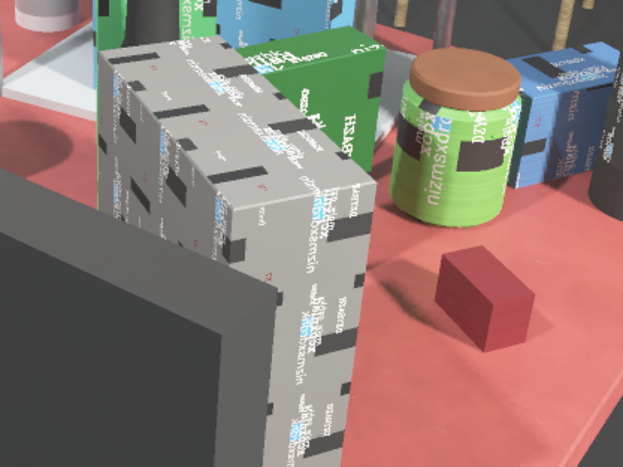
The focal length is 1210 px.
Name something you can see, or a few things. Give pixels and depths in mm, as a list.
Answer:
- jar [454,138]: 836 mm
- block [484,299]: 749 mm

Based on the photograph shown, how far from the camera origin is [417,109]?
842 mm

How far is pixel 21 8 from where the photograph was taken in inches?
43.84

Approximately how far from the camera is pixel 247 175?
1.583 ft

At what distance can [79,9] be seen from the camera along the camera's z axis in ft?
3.841

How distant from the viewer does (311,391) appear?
0.534 meters

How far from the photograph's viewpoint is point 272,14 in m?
0.892

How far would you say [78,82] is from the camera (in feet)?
3.328
